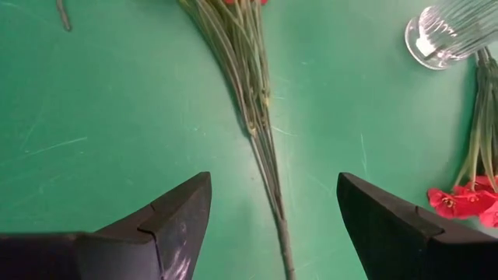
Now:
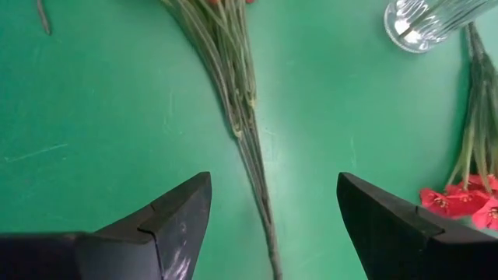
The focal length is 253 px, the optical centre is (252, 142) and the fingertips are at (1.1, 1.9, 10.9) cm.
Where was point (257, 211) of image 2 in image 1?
[269, 207]
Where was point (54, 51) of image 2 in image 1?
[71, 48]
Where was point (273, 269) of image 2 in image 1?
[285, 265]
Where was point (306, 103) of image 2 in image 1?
[318, 103]
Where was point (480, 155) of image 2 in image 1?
[487, 156]
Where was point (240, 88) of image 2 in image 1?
[254, 86]
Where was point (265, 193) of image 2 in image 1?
[278, 189]
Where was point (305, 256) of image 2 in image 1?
[317, 252]
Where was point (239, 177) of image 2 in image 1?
[252, 173]
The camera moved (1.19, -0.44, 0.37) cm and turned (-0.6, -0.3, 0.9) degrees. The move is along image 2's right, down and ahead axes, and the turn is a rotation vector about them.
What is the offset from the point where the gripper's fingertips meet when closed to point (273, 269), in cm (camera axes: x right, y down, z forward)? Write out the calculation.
In image 1: (285, 265)
Lens distortion: small
Corrected for the turn = (285, 265) rotated by (0.6, 0.3, -0.9) degrees = (288, 261)
Disparity in x = 288 − 273 = 15 px
Pixels from centre = 288 − 252 = 36 px
Depth = (focal length × move right − pixels from centre × move ahead) ÷ disparity = (253 × 1.19 − 36 × 0.37) ÷ 15 = (301.07 − 13.32) ÷ 15 = 287.75 ÷ 15 = 19.2 cm
Right of the camera ≈ 1.6 cm
Down from the camera ≈ 9.8 cm
From the fingertips = (right, down, depth) − fingertips = (1.6, 9.8, 19.2) − (1.1, 1.9, 10.9) = (0.5, 7.9, 8.3) cm
Would closing now pinch that exact spot? no
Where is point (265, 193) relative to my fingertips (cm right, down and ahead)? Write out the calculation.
In image 1: (278, 189)
Lens distortion: small
Corrected for the turn = (278, 189) rotated by (0.6, 0.3, -0.9) degrees = (280, 186)
Disparity in x = 280 − 265 = 15 px
Pixels from centre = 280 − 252 = 28 px
Depth = (focal length × move right − pixels from centre × move ahead) ÷ disparity = (253 × 1.19 − 28 × 0.37) ÷ 15 = (301.07 − 10.36) ÷ 15 = 290.71 ÷ 15 = 19.4 cm
Right of the camera = (x − centre x) × depth ÷ focal length = (265 − 252) × 19.4 ÷ 253 = 1.0 cm
Down from the camera = (y − centre y) × depth ÷ focal length = (193 − 142) × 19.4 ÷ 253 = 3.9 cm
From the fingertips = (right, down, depth) − fingertips = (1.0, 3.9, 19.4) − (1.1, 1.9, 10.9) = (-0.1, 2.0, 8.5) cm
Would closing now pinch that exact spot? no
